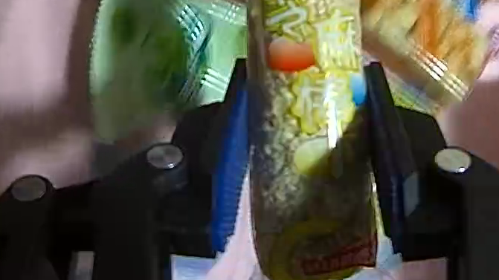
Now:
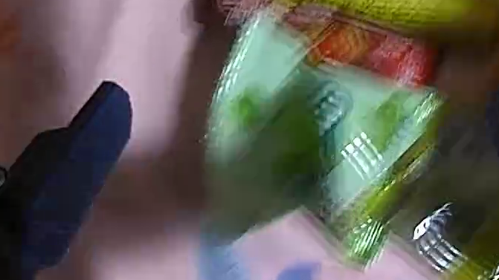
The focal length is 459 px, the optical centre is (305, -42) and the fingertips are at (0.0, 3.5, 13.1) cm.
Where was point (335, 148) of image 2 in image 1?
[200, 64]
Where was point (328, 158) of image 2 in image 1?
[195, 73]
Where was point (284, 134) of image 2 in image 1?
[153, 50]
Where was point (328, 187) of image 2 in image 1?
[194, 97]
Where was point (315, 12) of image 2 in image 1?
out of view
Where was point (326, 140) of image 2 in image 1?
[193, 57]
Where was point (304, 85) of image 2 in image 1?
[171, 10]
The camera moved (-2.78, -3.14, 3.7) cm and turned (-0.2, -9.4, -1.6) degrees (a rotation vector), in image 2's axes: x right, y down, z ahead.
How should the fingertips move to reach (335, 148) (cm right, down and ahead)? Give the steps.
In image 1: (200, 64)
Lens distortion: too large to triangulate
Estimated depth ≈ 17.2 cm
Right of the camera ≈ 1.2 cm
Down from the camera ≈ 7.6 cm
Offset = (right, down, depth) - fingertips = (1.2, 7.6, 17.2) - (0.0, 3.5, 13.1) = (1.2, 4.1, 4.1) cm
Would closing now pinch that exact spot? no
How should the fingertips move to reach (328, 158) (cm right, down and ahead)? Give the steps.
In image 1: (195, 73)
Lens distortion: too large to triangulate
Estimated depth ≈ 17.0 cm
Right of the camera ≈ 0.9 cm
Down from the camera ≈ 8.0 cm
Offset = (right, down, depth) - fingertips = (0.9, 8.0, 17.0) - (0.0, 3.5, 13.1) = (0.9, 4.5, 3.9) cm
Would closing now pinch that exact spot? no
